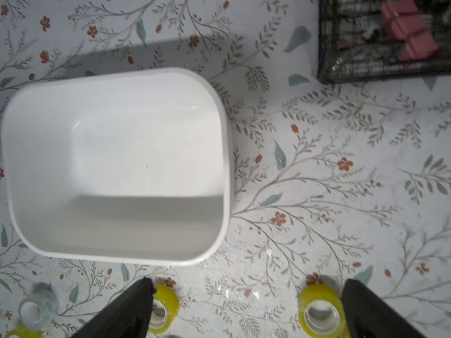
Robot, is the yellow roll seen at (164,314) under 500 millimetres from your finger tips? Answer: Yes.
